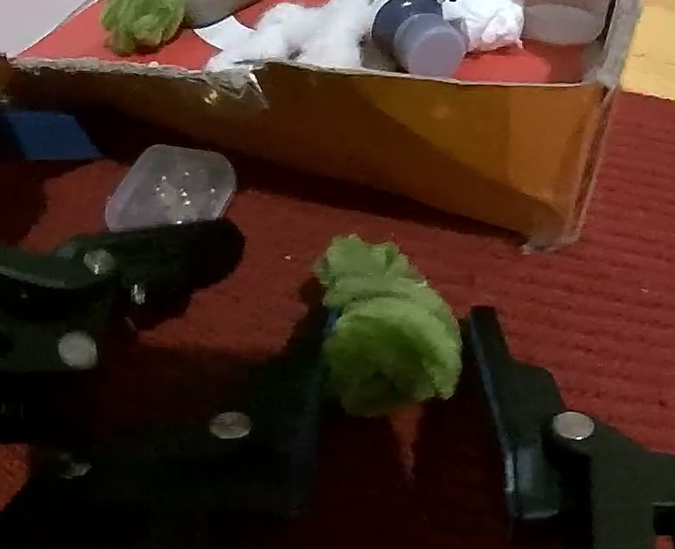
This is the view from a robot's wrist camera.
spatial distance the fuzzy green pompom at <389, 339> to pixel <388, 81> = 5.0 cm.
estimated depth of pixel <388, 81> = 9.9 cm.
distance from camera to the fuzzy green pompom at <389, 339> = 9.9 cm.
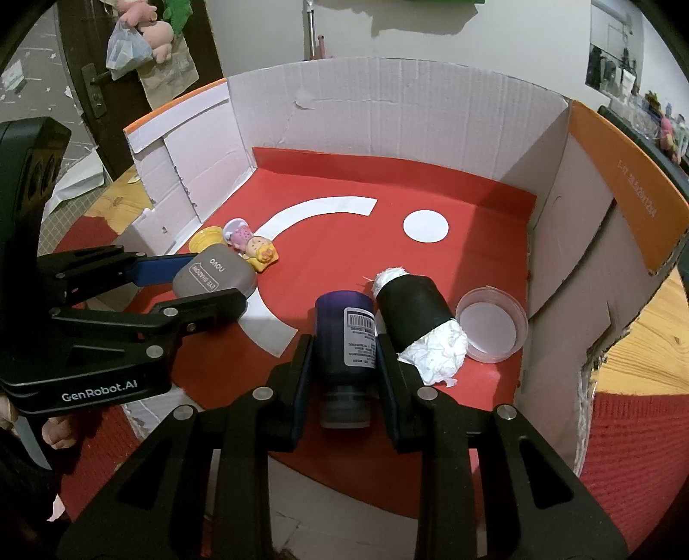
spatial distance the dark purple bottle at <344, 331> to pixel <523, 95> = 17.2 cm.
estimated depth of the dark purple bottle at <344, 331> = 10.4 cm.
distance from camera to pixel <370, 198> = 20.3 cm.
